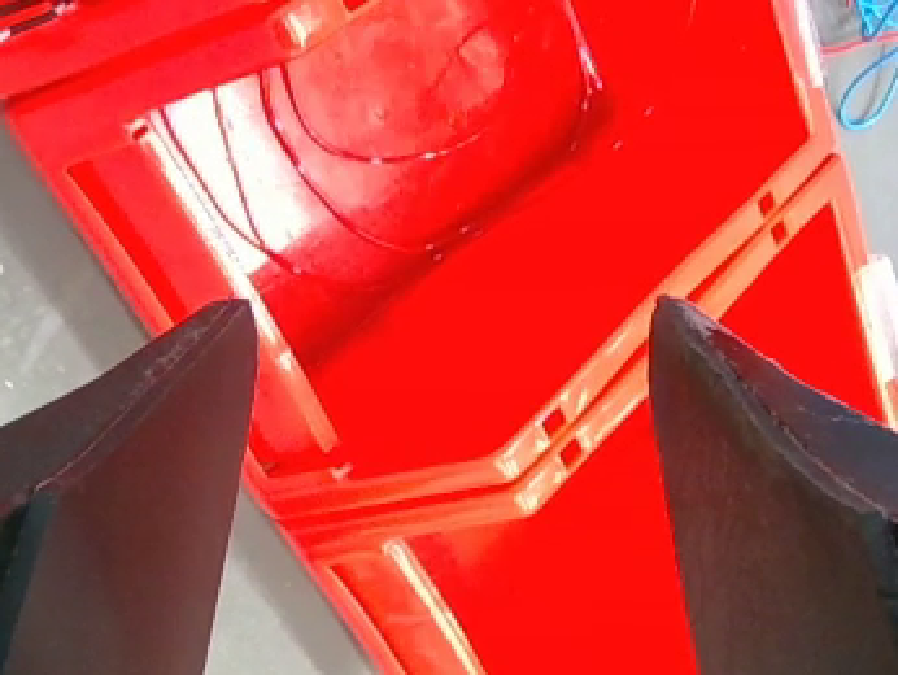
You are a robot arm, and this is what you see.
Prompt: As pictured, is the red compartment tray at (567, 107) to the left or the right of the gripper fingers?
Response: Right.

Prompt: Ignoring horizontal offset, is the red divided bin at (520, 613) down or up from the red compartment tray at (567, 107) in the frame?
Response: Down.

Prompt: Which horizontal direction in the frame should the gripper slide to line up with the red divided bin at (520, 613)?
Response: Right.

